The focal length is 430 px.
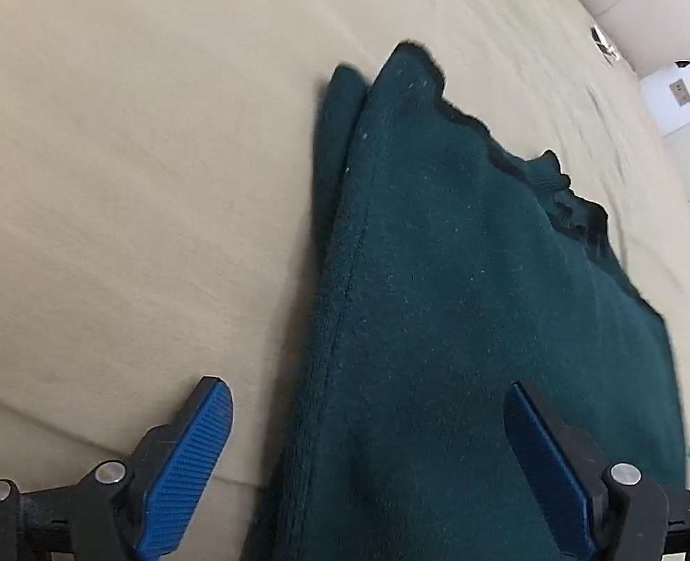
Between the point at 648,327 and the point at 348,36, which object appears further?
the point at 648,327

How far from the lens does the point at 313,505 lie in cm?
11.9

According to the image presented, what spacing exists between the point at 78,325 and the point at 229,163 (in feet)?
0.249

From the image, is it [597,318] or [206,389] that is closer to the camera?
[206,389]

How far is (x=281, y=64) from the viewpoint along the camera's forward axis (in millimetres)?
178

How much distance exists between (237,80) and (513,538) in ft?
0.750

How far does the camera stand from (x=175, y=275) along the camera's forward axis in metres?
0.122

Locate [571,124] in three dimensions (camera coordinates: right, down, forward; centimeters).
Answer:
(27.4, -19.0, 45.5)

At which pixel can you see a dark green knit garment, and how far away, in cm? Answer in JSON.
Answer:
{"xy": [450, 350], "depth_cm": 17.2}

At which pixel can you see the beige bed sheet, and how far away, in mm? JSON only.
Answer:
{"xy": [64, 97], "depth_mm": 112}

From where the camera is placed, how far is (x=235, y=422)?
0.391 ft

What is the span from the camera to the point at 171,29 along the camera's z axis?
14.5 centimetres

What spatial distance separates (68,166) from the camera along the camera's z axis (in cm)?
10.9

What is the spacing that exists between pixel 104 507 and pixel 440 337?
0.456ft

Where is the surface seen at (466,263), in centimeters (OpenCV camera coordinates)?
(5.6, -0.8, 19.6)

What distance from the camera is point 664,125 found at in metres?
1.915

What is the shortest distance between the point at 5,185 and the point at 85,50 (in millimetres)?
61

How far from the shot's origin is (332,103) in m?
0.185

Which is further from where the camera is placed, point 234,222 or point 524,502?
point 524,502
